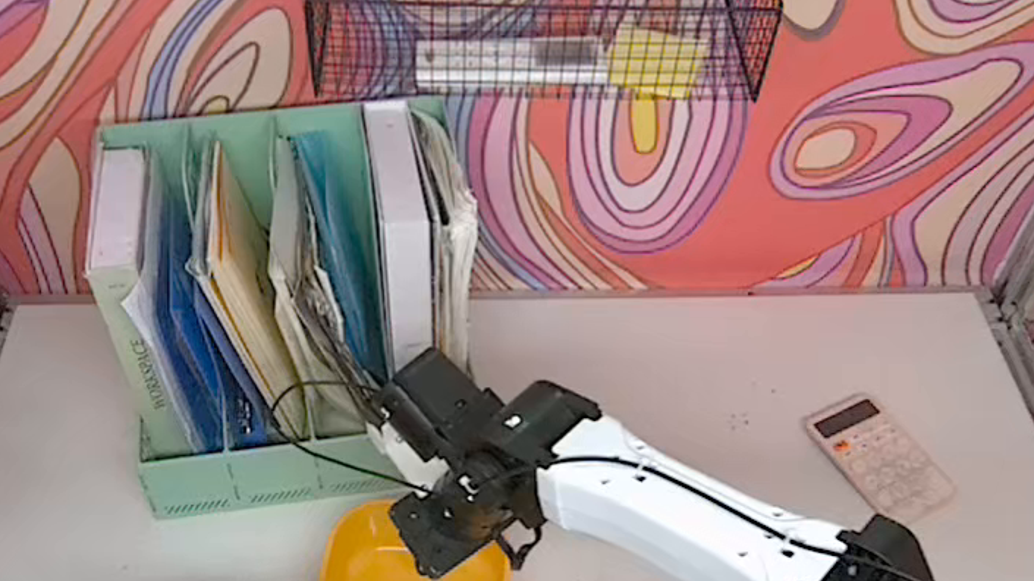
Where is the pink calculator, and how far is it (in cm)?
(866, 433), 108.8 cm
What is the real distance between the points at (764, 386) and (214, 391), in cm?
57.3
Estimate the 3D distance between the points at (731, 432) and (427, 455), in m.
0.474
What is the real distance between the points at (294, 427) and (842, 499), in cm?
54.8
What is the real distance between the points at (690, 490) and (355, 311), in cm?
47.6
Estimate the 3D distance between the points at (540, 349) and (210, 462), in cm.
40.6
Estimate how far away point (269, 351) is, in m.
0.992
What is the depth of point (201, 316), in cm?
91.9
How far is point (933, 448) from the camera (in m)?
1.093
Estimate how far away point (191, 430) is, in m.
1.006
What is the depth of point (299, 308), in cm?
92.6
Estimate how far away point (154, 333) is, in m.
0.905
